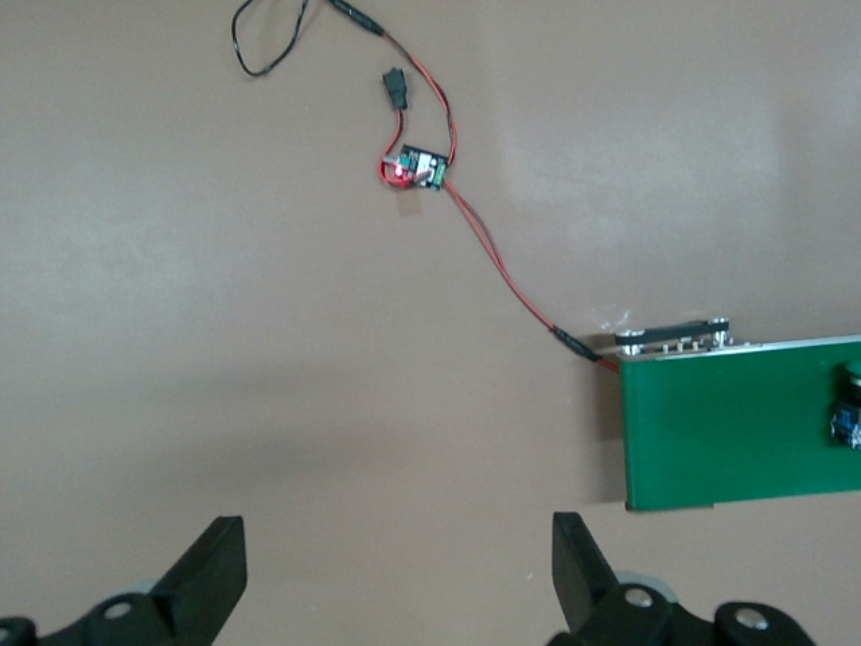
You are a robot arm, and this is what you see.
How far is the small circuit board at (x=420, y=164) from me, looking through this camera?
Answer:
53.0 centimeters
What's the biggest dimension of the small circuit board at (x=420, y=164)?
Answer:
5.0 centimeters
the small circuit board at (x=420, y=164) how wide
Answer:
3.5 centimeters
